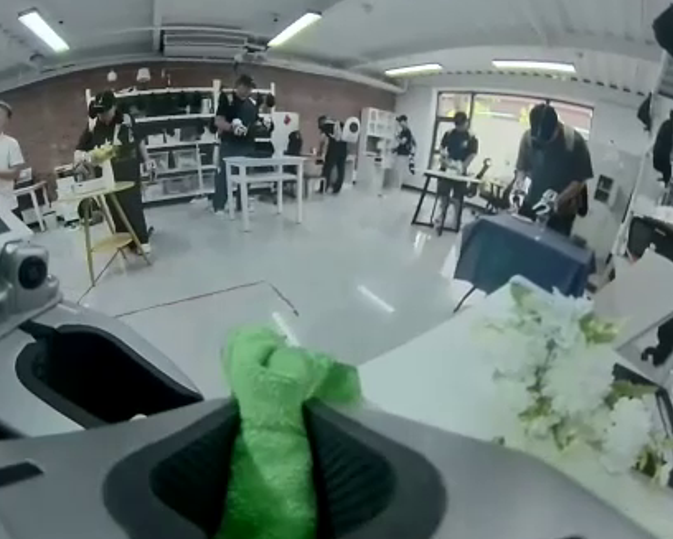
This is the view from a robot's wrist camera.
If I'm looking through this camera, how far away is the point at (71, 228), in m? Its depth is about 2.281 m.
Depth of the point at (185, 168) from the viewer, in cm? Somewhere near 325.8 cm.
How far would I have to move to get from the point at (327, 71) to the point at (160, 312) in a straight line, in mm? Around 5145 mm, point to point.
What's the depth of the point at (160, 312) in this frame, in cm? About 127.3 cm.
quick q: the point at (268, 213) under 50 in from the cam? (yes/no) no
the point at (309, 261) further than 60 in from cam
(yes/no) yes
